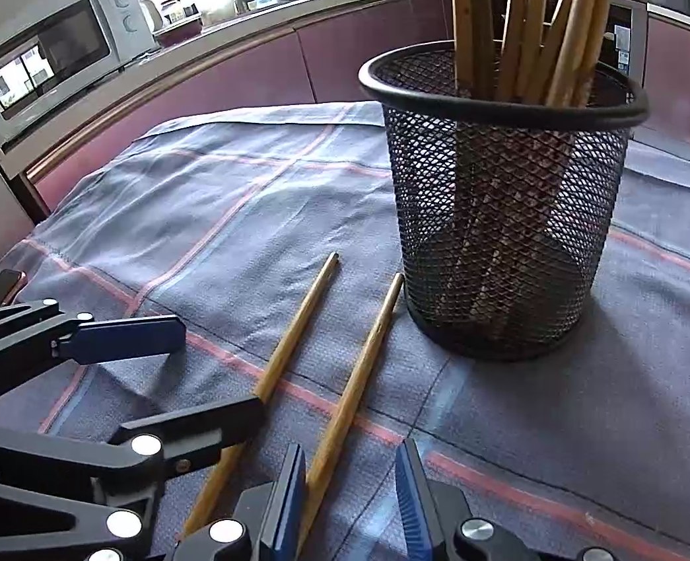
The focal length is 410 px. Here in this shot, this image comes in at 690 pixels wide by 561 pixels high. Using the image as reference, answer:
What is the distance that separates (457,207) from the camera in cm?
11.1

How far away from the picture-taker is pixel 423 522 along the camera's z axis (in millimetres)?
76

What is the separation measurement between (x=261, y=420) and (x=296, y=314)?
0.183 feet

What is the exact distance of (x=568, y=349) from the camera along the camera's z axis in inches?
5.51

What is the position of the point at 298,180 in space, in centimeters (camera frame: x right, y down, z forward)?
(-3.1, -6.9, 27.0)

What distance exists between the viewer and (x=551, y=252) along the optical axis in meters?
0.110

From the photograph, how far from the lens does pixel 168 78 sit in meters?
0.674

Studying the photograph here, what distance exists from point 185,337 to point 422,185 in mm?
130

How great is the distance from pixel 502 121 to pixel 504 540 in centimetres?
9.0

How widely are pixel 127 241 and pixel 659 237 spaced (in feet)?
1.134

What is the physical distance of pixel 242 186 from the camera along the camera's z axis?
0.282 meters

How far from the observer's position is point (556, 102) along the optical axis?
0.115 metres

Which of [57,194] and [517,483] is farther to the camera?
[57,194]

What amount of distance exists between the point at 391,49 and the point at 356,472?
1.497 meters

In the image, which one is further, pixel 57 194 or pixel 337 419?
pixel 57 194

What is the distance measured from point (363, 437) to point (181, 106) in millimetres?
792

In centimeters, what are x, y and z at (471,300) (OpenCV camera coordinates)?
(4.3, 0.6, 13.3)

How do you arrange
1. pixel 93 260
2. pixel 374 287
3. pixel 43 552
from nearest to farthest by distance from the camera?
pixel 43 552, pixel 374 287, pixel 93 260

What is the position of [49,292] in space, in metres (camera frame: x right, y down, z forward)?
(-0.222, -0.002, 0.247)

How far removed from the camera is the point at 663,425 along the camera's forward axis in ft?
0.350

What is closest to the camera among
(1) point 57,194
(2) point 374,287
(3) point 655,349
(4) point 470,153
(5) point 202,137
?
(4) point 470,153

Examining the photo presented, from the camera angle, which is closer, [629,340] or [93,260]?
[629,340]

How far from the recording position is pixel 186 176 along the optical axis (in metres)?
0.321
